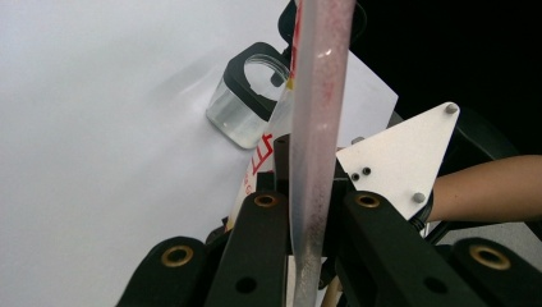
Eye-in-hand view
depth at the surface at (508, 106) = 0.84 m.
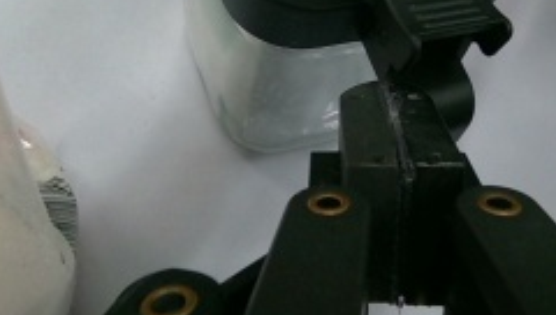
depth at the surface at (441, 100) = 0.09 m.
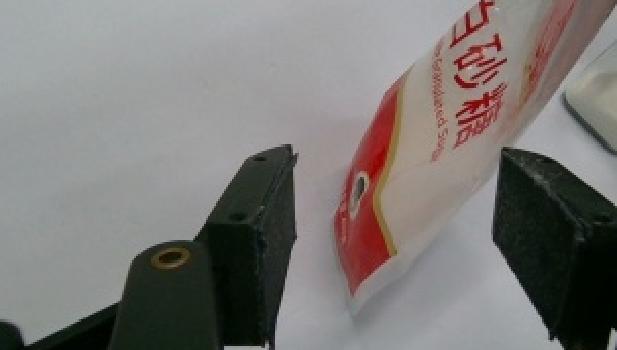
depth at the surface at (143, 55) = 0.25 m.
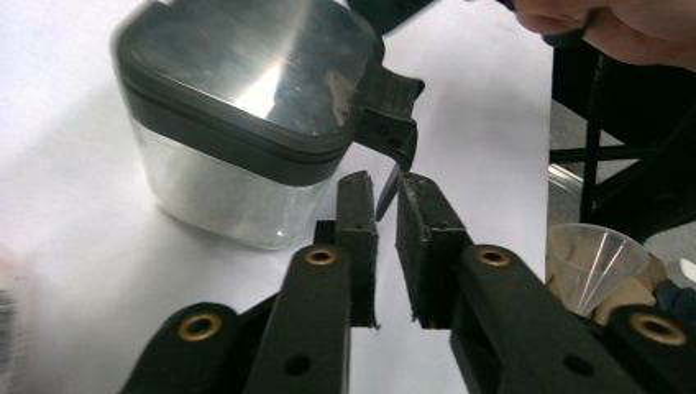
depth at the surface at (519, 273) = 0.07 m.
